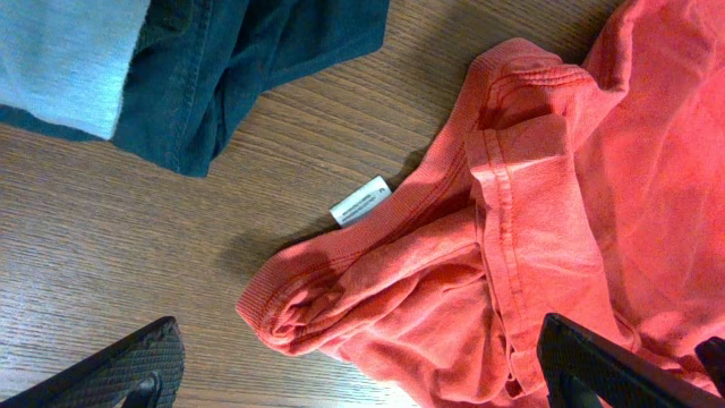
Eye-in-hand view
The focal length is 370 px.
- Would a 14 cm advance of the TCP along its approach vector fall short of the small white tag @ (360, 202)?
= No.
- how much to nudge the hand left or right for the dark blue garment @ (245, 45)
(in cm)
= left by 4.6
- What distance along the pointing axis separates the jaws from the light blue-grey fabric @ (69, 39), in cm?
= 3.7
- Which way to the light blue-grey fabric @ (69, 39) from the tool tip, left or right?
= left
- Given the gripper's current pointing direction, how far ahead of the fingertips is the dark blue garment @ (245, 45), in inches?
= 3.4
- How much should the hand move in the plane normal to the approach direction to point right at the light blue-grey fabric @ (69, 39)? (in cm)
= left by 7.9 and up by 6.9
